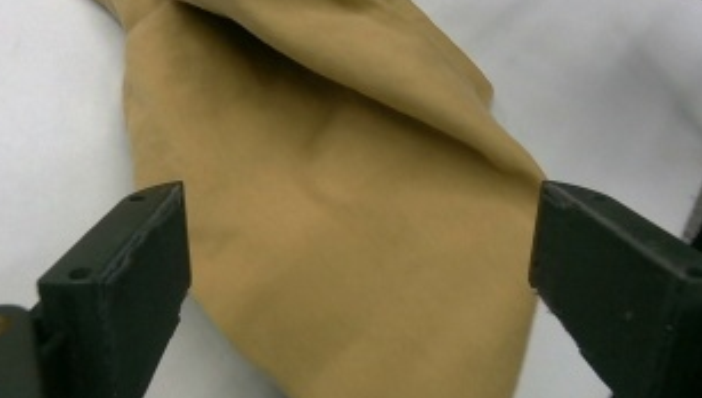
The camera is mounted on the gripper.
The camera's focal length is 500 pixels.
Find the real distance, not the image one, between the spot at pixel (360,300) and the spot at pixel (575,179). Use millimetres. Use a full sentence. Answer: The Euclidean distance from the spot at pixel (360,300) to the spot at pixel (575,179) measures 138 mm.
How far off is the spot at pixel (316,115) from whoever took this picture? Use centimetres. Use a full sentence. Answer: The distance from the camera to the spot at pixel (316,115) is 20.7 cm.
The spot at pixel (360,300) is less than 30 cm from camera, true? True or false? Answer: true
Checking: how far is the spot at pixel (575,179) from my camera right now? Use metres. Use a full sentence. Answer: The camera is separated from the spot at pixel (575,179) by 0.246 m.
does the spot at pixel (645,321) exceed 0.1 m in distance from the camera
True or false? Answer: false
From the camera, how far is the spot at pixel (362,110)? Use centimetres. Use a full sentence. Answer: The spot at pixel (362,110) appears at a camera distance of 20.8 cm.
